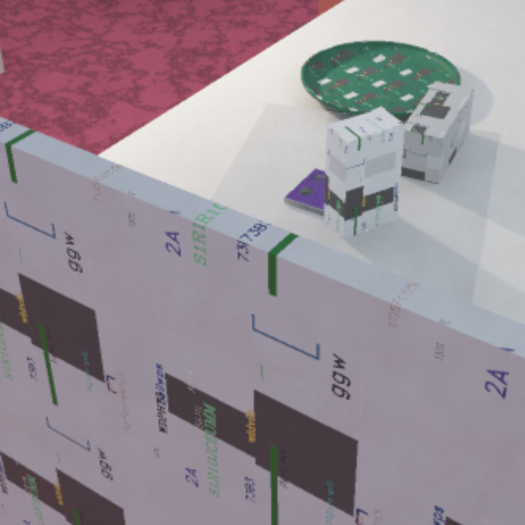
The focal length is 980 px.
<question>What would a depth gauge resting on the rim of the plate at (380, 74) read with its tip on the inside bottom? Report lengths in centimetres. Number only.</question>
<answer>1.8</answer>
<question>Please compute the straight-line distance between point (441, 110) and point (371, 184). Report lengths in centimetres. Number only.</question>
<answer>19.2</answer>
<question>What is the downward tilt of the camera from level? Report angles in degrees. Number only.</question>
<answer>38</answer>
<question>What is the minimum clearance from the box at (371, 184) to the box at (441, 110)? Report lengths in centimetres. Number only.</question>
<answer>6.9</answer>
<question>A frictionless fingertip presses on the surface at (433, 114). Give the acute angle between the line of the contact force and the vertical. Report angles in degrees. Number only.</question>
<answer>0</answer>
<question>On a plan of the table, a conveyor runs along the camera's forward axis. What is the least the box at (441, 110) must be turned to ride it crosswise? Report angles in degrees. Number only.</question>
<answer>64</answer>
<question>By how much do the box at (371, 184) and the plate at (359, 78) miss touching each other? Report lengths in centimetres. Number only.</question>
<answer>18.4</answer>
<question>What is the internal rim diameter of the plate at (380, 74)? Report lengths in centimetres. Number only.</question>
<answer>22.2</answer>
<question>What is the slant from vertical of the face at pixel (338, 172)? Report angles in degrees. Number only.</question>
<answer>0</answer>
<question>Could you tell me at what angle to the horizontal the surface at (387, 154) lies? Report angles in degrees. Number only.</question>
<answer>90</answer>
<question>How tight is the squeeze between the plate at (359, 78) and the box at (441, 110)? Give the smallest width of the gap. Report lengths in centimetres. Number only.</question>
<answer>1.1</answer>
